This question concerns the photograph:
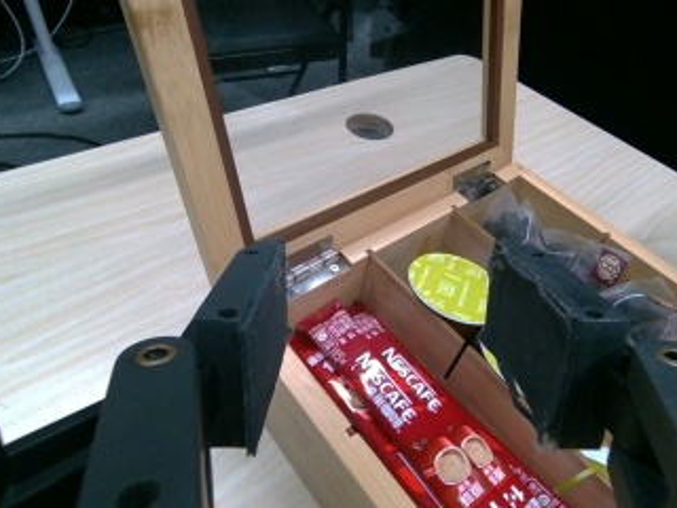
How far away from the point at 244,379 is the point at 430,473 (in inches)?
5.70

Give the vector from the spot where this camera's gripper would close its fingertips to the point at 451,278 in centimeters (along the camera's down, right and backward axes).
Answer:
(0.5, 4.7, -12.7)

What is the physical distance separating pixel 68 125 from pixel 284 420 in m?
1.550

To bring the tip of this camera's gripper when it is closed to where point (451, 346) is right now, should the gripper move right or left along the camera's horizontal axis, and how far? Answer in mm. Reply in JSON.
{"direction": "right", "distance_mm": 42}

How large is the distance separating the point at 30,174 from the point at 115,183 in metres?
0.065

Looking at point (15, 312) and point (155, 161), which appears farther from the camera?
point (155, 161)

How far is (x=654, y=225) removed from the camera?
410 millimetres

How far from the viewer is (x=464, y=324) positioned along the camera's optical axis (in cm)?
21.8

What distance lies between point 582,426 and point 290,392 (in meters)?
0.133

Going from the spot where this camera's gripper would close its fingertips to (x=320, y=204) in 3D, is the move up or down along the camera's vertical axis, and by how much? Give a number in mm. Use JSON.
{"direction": "up", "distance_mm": 33}

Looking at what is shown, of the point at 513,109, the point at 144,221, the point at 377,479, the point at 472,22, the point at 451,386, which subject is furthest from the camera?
the point at 144,221

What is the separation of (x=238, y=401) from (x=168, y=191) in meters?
0.327

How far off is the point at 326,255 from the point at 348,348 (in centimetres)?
4.9

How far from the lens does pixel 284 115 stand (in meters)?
0.216

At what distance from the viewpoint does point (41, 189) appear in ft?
1.171

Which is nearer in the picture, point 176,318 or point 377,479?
point 377,479

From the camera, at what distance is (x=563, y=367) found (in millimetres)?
72

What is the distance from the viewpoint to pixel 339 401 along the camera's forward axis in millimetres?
218

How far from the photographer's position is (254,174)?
215mm

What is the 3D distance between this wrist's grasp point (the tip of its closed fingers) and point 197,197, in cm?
10.8

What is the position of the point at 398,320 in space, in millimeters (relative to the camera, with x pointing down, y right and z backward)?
(36, 32, -246)

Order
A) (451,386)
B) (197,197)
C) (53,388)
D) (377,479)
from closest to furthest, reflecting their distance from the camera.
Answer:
(377,479) → (197,197) → (451,386) → (53,388)

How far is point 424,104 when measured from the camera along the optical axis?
0.269m

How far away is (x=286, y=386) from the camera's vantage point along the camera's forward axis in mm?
191

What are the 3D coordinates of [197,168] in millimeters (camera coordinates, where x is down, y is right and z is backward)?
(-34, -56, -185)

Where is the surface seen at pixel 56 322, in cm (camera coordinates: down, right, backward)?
(4.2, -17.1, -28.1)

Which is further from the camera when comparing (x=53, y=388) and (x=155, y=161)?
(x=155, y=161)
